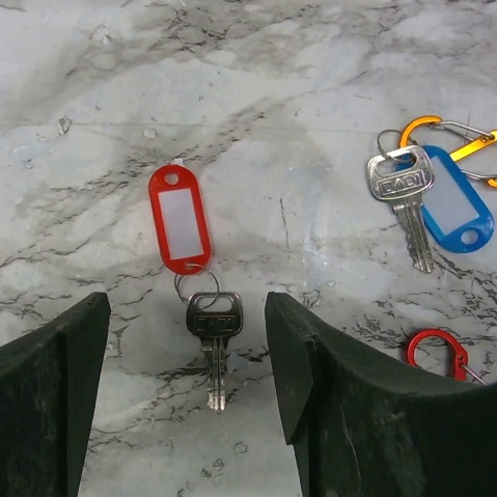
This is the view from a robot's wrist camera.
I want to add a text label beside the red clip at pixel (437, 352) on its side facing the gripper. Should it go to the left or right of the red clip at pixel (437, 352)? Return JSON. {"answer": "left"}
If this photo were rotated a quarter turn counterclockwise, would the blue tag at pixel (450, 204) end up below or above the silver key at pixel (212, 333)? Return JSON. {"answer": "above"}
If the robot turns its camera a little to the left, does the red clip at pixel (437, 352) move toward the middle of the view? Return JSON. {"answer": "no"}
From the camera's view, to sweep the blue tag at pixel (450, 204) away from the gripper, do you sweep to the right? Return JSON. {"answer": "yes"}
When the silver key at pixel (212, 333) is pulled away from the orange clip at pixel (484, 142), which side of the silver key at pixel (212, 333) goes last, left or right? Return JSON. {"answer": "right"}
Which way would a fan aimed from the orange clip at pixel (484, 142) at the red tag at pixel (180, 217) push the air, right or left as seen by the camera? Return JSON. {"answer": "left"}
